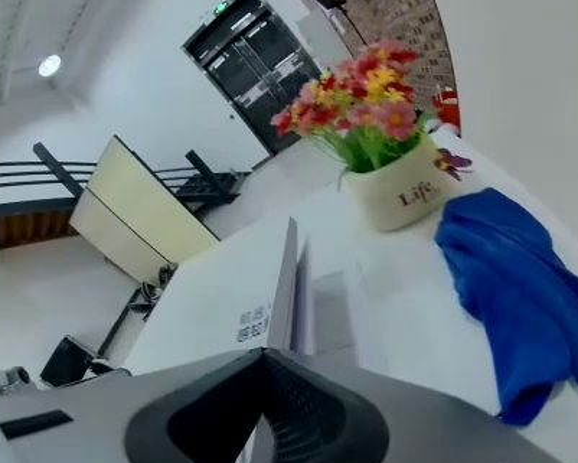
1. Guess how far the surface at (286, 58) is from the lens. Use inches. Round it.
approximately 154 inches
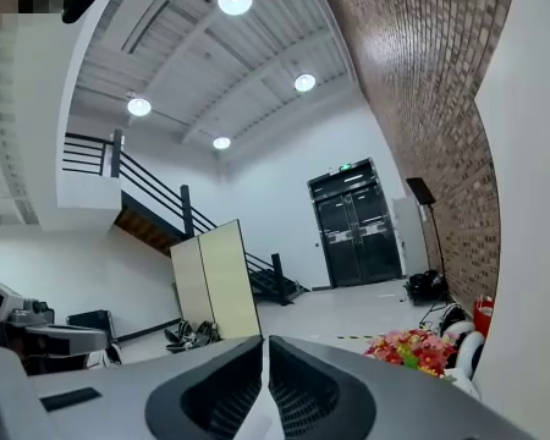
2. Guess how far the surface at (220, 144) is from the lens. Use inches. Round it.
approximately 217 inches
